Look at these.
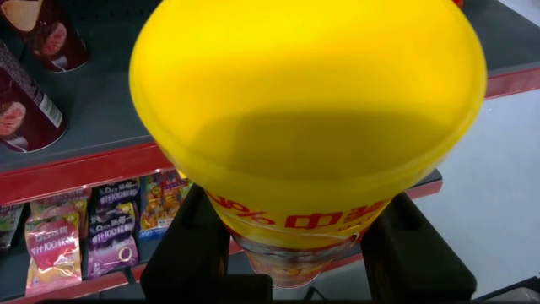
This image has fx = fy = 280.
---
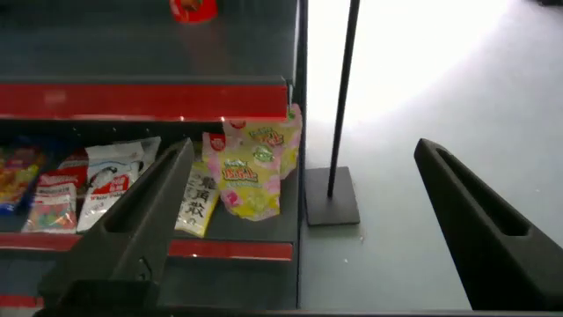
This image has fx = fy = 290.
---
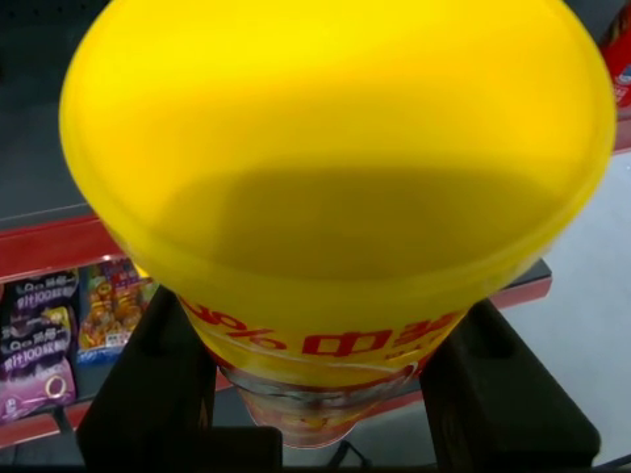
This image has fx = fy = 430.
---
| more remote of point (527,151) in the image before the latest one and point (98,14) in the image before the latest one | point (527,151) in the image before the latest one |
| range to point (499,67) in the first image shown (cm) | 42.4 |
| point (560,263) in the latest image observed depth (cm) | 148.5 |
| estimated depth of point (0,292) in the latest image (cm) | 68.2 |
